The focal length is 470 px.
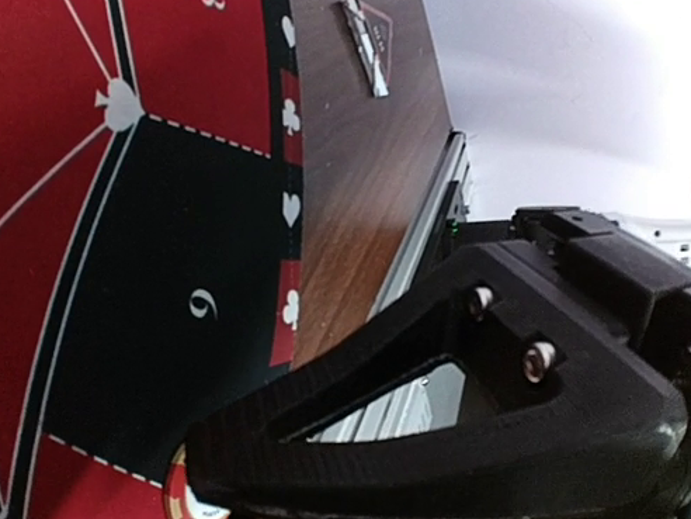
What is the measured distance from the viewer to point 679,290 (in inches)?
2.82

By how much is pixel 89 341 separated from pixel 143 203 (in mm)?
42

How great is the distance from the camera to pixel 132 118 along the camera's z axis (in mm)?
122

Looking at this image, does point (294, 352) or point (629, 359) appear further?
point (294, 352)

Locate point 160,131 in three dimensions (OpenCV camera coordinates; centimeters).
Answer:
(-5.6, -3.9, 13.2)

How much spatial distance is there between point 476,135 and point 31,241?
20.89 inches

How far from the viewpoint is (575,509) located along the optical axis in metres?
0.061

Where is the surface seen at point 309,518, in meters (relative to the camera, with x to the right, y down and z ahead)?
(-0.006, 0.040, 0.065)

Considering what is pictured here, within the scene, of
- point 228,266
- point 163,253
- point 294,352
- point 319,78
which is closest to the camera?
point 163,253

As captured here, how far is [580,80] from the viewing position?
474 millimetres

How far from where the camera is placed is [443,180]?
0.450 metres

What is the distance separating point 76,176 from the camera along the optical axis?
0.105 meters

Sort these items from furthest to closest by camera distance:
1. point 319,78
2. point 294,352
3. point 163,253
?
point 319,78 > point 294,352 > point 163,253

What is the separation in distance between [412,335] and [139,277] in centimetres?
7.8

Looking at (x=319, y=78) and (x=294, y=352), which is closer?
(x=294, y=352)

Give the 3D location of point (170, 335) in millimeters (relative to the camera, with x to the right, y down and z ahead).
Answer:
(-52, 23, 134)

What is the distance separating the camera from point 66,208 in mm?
103

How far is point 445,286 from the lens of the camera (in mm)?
99

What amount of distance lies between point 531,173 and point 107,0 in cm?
54.4

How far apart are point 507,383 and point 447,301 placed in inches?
0.85

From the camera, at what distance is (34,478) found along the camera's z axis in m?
0.087

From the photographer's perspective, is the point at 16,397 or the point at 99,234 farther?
the point at 99,234

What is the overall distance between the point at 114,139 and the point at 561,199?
56.9 centimetres
